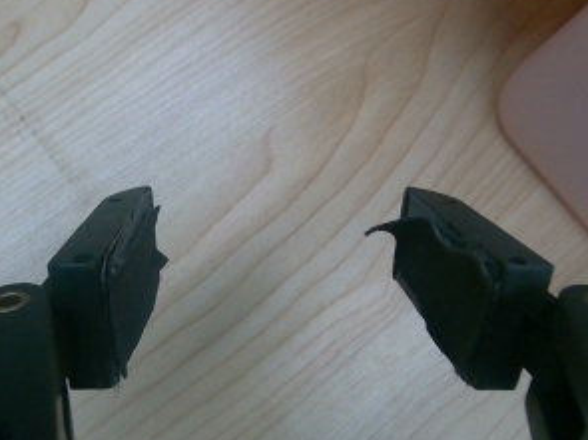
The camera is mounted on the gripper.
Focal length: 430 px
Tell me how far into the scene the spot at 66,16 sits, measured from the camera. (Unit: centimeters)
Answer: about 16 centimeters
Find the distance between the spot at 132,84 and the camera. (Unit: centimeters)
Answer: about 16 centimeters
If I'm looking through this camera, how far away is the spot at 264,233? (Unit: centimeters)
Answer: about 16 centimeters
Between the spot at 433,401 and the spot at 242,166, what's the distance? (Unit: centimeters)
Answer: about 11 centimeters
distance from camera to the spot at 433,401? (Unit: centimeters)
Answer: about 16 centimeters
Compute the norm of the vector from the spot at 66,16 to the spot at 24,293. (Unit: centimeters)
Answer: about 14 centimeters
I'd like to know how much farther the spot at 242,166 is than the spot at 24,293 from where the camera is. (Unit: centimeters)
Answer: about 9 centimeters
